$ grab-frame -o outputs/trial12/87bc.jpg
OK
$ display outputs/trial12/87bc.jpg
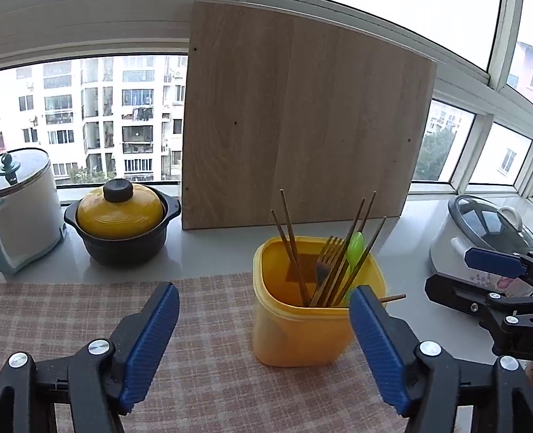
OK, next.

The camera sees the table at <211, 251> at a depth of 0.521 m.
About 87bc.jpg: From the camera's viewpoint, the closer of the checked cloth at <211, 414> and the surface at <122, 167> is the checked cloth at <211, 414>.
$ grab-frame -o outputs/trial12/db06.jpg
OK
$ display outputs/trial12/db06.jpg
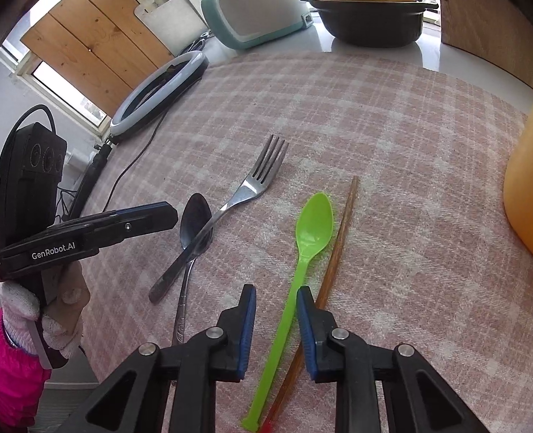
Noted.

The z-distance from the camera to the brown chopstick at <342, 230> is 0.135 m.
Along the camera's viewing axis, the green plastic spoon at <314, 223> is 0.141 m out.
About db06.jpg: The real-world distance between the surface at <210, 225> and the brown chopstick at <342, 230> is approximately 0.101 m.
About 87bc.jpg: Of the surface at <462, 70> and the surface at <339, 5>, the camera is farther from the surface at <462, 70>.
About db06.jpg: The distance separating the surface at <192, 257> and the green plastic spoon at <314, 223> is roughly 0.103 m.
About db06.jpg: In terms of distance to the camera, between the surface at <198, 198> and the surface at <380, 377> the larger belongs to the surface at <198, 198>.
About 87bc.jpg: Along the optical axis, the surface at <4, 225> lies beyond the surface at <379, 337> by 0.230 m.
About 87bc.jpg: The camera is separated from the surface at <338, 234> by 0.632 m.
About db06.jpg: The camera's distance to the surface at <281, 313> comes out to 0.131 m.
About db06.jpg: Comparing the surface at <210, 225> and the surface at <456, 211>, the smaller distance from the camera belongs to the surface at <456, 211>.
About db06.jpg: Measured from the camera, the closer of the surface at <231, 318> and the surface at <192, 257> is the surface at <231, 318>.
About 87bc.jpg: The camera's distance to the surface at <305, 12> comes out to 0.485 m.
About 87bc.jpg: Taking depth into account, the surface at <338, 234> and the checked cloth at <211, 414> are 0.452 m apart.
